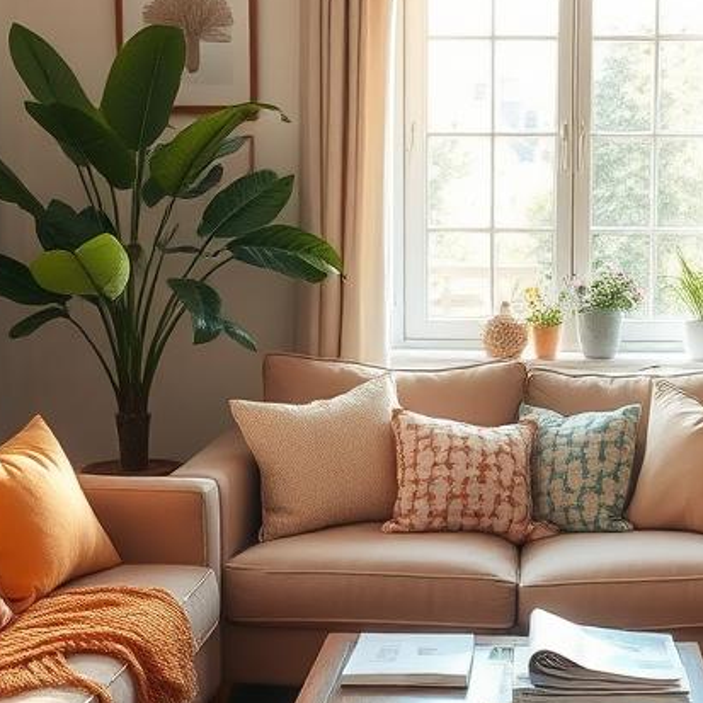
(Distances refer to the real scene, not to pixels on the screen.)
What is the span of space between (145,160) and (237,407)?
857 millimetres

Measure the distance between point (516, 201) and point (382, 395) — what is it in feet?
3.51

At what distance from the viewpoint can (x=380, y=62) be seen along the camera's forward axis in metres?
4.64

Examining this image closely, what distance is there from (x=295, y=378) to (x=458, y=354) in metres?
0.75

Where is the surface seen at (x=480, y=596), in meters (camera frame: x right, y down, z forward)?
(0.32, 0.61, 3.60)

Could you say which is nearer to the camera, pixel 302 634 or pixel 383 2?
pixel 302 634

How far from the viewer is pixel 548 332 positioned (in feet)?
15.4

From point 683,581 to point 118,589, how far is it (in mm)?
1358

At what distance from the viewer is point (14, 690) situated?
273 centimetres

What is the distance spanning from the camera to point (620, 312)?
182 inches

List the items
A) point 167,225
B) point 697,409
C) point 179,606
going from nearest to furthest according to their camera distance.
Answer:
1. point 179,606
2. point 697,409
3. point 167,225

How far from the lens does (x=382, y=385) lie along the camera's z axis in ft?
13.8

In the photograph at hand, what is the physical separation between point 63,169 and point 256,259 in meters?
0.88

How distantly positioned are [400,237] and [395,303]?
23 cm

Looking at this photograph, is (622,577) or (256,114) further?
(256,114)

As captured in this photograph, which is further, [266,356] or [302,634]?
[266,356]

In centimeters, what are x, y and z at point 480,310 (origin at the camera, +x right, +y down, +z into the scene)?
(44, -14, 494)

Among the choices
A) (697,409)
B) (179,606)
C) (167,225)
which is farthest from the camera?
(167,225)

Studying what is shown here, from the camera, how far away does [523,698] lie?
9.00ft

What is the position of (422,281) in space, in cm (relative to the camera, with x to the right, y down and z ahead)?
(25, -24, 496)

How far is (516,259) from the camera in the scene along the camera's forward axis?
491 centimetres

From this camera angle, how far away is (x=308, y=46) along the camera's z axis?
4.67 meters

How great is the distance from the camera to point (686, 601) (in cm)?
353
